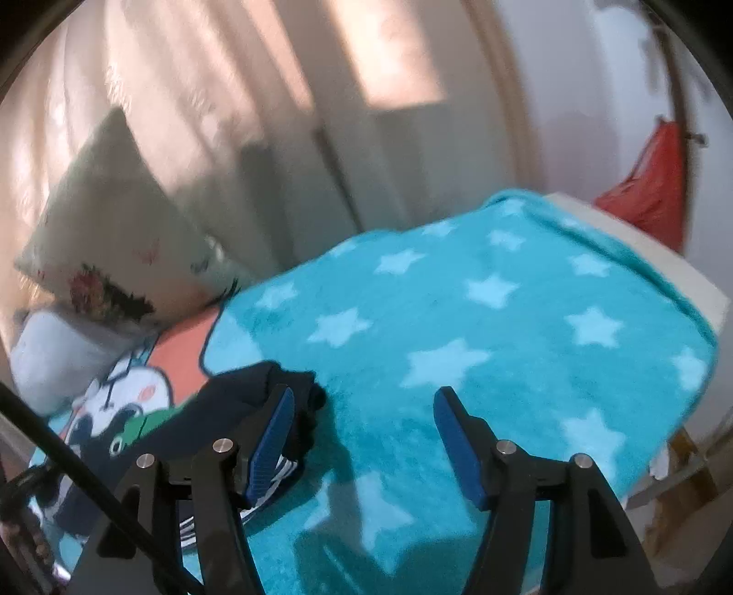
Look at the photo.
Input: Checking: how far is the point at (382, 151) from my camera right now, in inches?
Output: 13.8 inches
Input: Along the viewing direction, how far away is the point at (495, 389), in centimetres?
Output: 16.4 centimetres
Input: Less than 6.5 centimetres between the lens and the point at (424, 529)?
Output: nope
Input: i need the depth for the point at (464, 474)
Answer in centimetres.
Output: 7.4 centimetres
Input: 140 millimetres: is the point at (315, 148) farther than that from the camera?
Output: yep
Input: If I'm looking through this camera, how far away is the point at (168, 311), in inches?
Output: 14.0 inches
